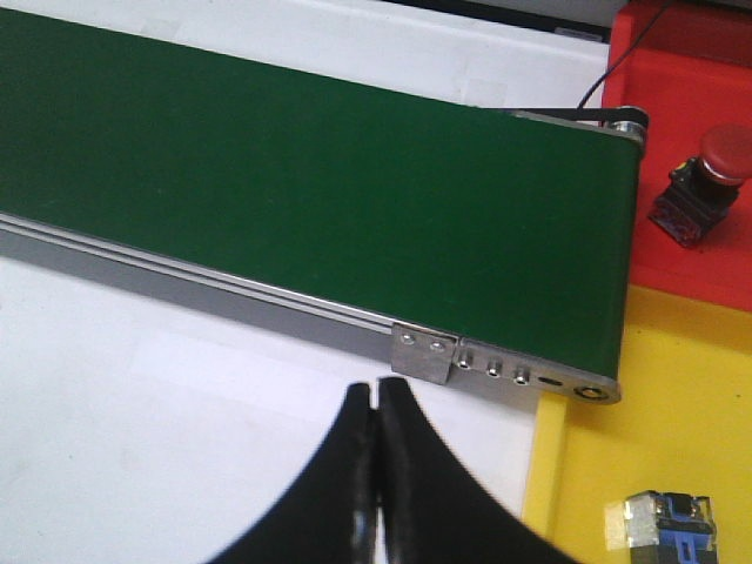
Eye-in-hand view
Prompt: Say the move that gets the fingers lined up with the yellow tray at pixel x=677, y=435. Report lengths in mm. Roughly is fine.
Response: right by 168, down by 130

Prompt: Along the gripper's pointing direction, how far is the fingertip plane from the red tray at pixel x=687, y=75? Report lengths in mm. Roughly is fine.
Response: 370

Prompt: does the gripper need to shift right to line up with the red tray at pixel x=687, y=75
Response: Yep.

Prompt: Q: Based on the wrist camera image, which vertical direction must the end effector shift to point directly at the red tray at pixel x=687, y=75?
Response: up

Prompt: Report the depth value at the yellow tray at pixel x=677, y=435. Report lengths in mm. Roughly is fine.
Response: 325

